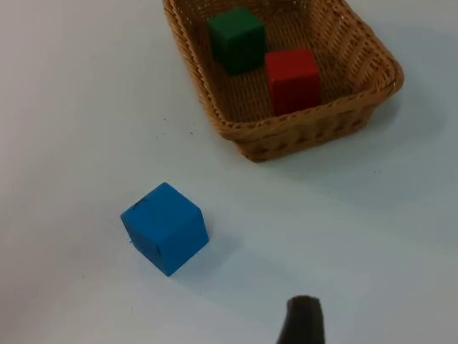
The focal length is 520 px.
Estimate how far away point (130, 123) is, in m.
0.581
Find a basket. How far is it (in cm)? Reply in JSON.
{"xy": [303, 11], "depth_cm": 66.5}
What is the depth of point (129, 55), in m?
0.664
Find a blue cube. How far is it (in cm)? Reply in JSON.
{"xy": [165, 226], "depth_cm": 42.4}
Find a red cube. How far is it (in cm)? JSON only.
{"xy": [292, 69], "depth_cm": 52.1}
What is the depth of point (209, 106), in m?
0.493
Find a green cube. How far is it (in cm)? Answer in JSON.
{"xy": [236, 31], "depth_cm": 57.3}
